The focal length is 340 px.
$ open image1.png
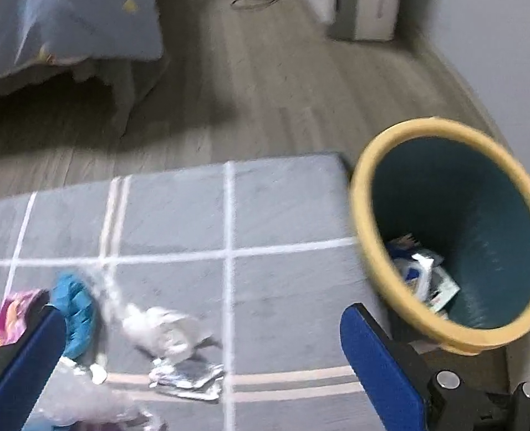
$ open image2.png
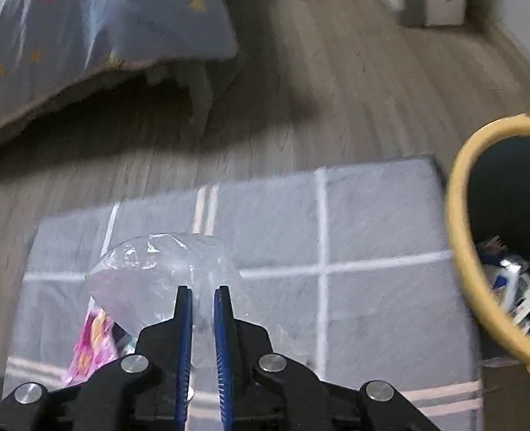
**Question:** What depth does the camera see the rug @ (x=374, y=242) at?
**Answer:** ~30.4cm

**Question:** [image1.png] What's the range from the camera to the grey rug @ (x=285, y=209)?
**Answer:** ~34.0cm

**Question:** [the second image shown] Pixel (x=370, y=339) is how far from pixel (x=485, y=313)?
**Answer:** ~9.9cm

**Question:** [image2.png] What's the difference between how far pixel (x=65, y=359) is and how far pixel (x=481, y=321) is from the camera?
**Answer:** ~7.8cm

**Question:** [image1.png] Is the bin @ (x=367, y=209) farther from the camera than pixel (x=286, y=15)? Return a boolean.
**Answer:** false

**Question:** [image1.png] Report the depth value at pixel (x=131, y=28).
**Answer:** ~55.4cm

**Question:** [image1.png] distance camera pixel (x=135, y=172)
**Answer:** ~66.5cm

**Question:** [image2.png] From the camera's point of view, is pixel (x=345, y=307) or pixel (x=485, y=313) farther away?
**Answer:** pixel (x=345, y=307)

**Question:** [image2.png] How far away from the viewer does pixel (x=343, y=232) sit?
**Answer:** ~31.7cm

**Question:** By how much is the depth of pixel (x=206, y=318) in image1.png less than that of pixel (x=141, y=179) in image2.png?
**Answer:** 45.0cm

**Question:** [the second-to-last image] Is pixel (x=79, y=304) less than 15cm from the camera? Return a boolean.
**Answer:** false

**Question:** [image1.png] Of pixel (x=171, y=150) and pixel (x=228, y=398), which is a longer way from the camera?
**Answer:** pixel (x=171, y=150)

